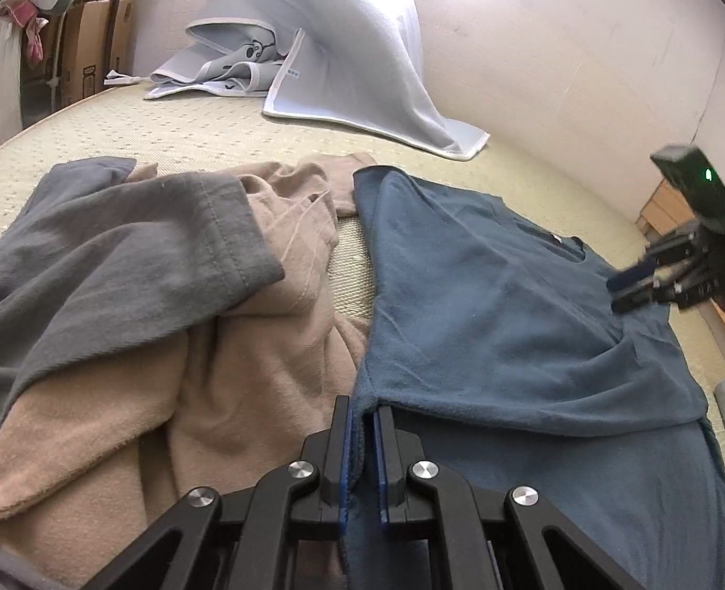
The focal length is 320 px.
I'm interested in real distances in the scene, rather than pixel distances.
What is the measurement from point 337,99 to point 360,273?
1.539ft

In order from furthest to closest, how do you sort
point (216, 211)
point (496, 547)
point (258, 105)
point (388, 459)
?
1. point (258, 105)
2. point (216, 211)
3. point (388, 459)
4. point (496, 547)

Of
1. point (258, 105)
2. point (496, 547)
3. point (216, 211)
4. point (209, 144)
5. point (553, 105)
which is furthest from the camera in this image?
point (553, 105)

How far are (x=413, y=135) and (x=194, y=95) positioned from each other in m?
0.406

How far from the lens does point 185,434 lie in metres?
0.084

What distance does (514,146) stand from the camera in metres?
0.931

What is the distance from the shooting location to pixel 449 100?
0.896 meters

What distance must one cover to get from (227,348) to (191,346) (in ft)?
0.040

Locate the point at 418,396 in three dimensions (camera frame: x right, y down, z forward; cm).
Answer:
(2.4, 4.2, 13.0)

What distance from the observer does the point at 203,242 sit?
94 millimetres

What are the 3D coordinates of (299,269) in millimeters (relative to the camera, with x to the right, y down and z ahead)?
(-24, -10, 121)

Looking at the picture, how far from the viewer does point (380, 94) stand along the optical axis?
506 mm

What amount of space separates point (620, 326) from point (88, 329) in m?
0.406

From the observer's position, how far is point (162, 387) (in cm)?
7.7

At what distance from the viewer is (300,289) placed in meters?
0.114

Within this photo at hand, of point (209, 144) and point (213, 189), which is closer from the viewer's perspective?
point (213, 189)

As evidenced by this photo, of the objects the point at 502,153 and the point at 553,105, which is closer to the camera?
the point at 502,153

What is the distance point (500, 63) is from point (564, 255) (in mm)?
868

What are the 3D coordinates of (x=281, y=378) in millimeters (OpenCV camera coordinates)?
(-26, 27, 101)

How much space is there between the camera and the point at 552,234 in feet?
1.161

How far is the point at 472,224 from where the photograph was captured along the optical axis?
0.299 meters

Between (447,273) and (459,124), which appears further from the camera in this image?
(459,124)
